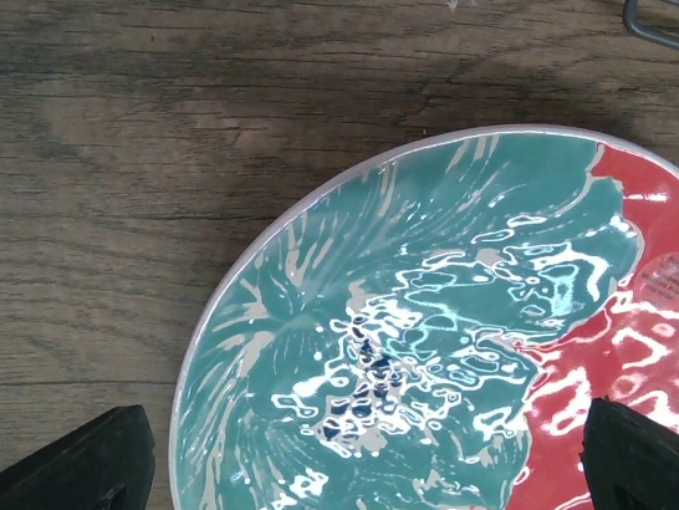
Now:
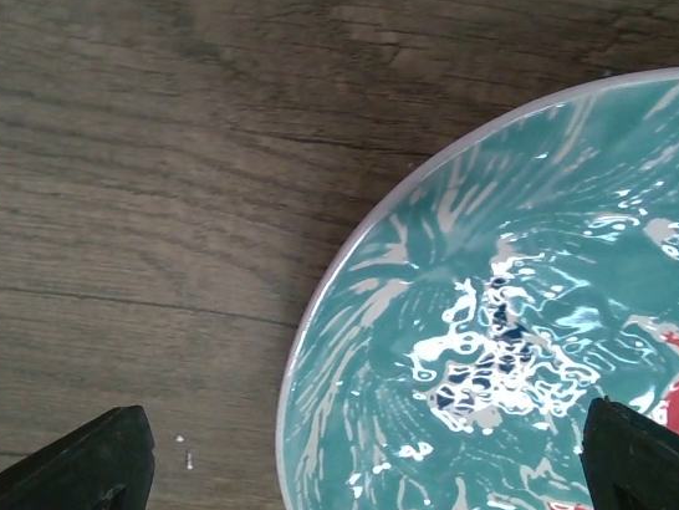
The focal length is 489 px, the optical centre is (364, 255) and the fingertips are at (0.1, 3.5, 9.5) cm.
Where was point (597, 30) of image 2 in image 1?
[408, 98]
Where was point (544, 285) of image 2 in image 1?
[399, 317]
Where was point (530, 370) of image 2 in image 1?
[403, 392]
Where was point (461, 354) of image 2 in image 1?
[337, 388]
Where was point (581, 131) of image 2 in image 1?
[394, 188]
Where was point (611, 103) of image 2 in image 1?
[412, 164]
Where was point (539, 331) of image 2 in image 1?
[403, 357]
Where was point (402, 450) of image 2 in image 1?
[300, 484]
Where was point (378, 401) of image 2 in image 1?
[268, 441]
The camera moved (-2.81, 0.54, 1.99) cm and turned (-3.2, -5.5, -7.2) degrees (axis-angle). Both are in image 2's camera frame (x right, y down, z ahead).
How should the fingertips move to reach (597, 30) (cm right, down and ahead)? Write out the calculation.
In image 1: (408, 98)
Lens distortion: small
With the camera's turn undone = (408, 98) rotated by (3.2, 5.5, 7.2) degrees = (479, 75)
Parallax in x = 479 - 597 = -118 px
Pixels from centre = 479 - 364 = 115 px
Depth = (focal length * move right - pixels from centre * move ahead) / parallax = (489 * (-2.81) - 115 * 1.99) / (-118) = (-1374.09 - 228.85) / (-118) = -1602.94 / (-118) = 13.6 cm
Right of the camera = (x - centre x) * depth / focal length = (597 - 364) * 13.6 / 489 = 6.5 cm
Down from the camera = (y - centre y) * depth / focal length = (30 - 255) * 13.6 / 489 = -6.3 cm
From the fingertips = (right, down, depth) - fingertips = (6.5, -6.3, 13.6) - (0.1, 3.5, 9.5) = (6.4, -9.8, 4.1) cm
Between the fingers? no
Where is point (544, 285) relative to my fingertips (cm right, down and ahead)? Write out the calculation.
In image 1: (399, 317)
Lens distortion: small
With the camera's turn undone = (399, 317) rotated by (3.2, 5.5, 7.2) degrees = (440, 297)
Parallax in x = 440 - 544 = -104 px
Pixels from centre = 440 - 364 = 76 px
Depth = (focal length * move right - pixels from centre * move ahead) / parallax = (489 * (-2.81) - 76 * 1.99) / (-104) = (-1374.09 - 151.24) / (-104) = -1525.33 / (-104) = 14.7 cm
Right of the camera = (x - centre x) * depth / focal length = (544 - 364) * 14.7 / 489 = 5.4 cm
Down from the camera = (y - centre y) * depth / focal length = (285 - 255) * 14.7 / 489 = 0.9 cm
From the fingertips = (right, down, depth) - fingertips = (5.4, 0.9, 14.7) - (0.1, 3.5, 9.5) = (5.3, -2.6, 5.2) cm
Between the fingers? no
